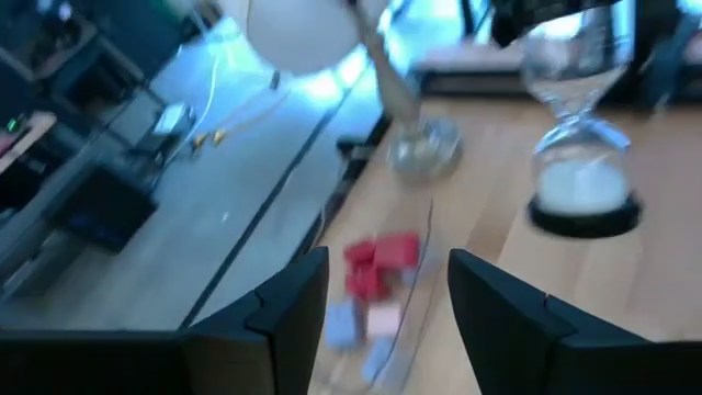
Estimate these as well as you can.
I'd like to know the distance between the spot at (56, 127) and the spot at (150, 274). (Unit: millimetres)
1213
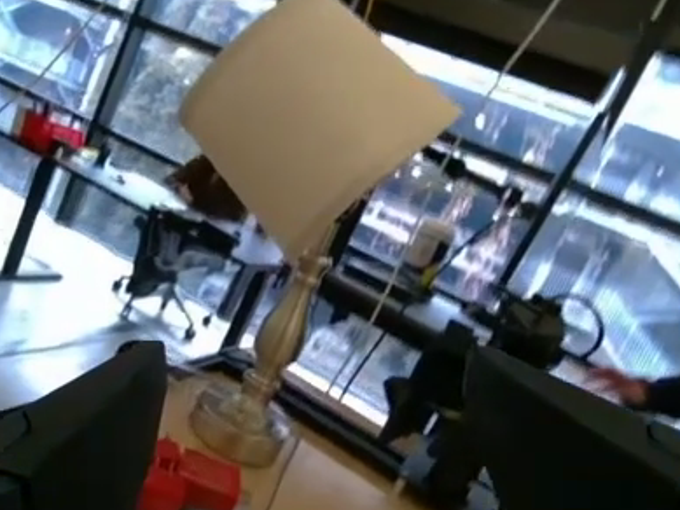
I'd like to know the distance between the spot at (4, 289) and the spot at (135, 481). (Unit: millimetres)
3156
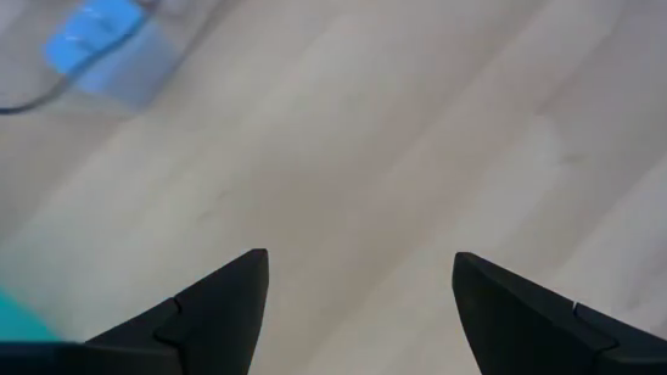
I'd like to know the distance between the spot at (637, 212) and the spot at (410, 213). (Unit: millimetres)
172
